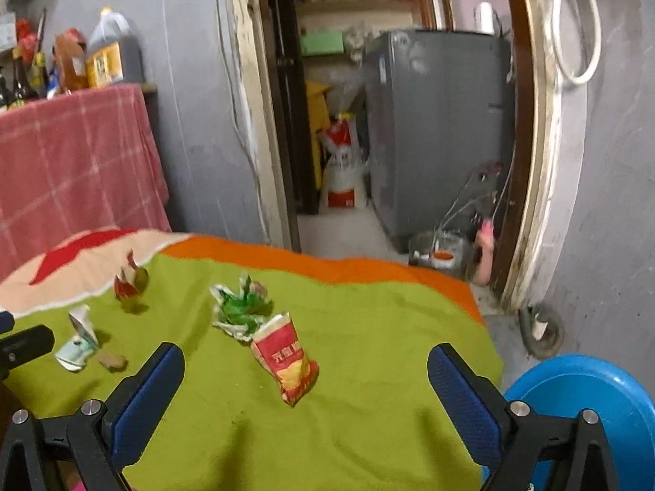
**Does the red-yellow snack packet measure less than 5 centimeters from side to side? (Y/N)**
Y.

**How far apart are the red-yellow snack packet near x=289, y=360 and the picture paper near x=79, y=341 in real space, point to point?**
19.2 centimeters.

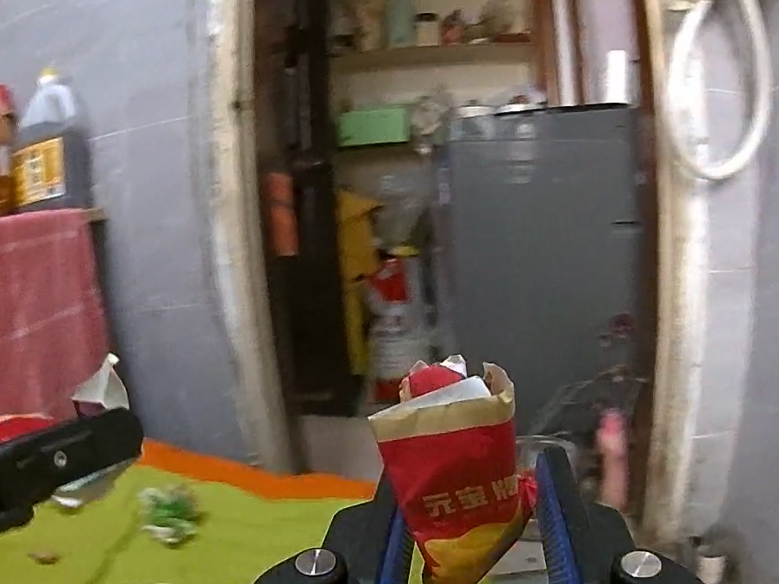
**Does the red snack packet measure less than 1 centimeter from side to side? (Y/N)**
N.

**How far apart are the grey cabinet near x=536, y=234 and the red snack packet near x=462, y=501 in real space, point to point?**
108.9 centimeters.

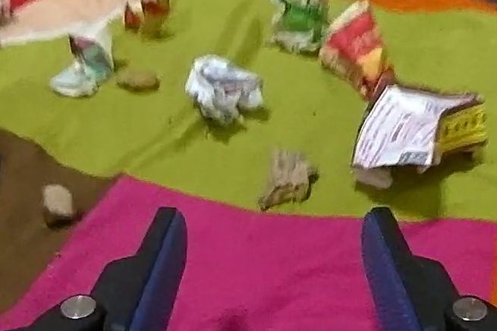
**Does the crumpled white paper measure less than 9 centimeters from side to side? (Y/N)**
Y.

**How far apart are the crumpled white paper near x=224, y=86 and the brown scrap near x=287, y=177 in real space, point to point?**
7.2 centimeters.

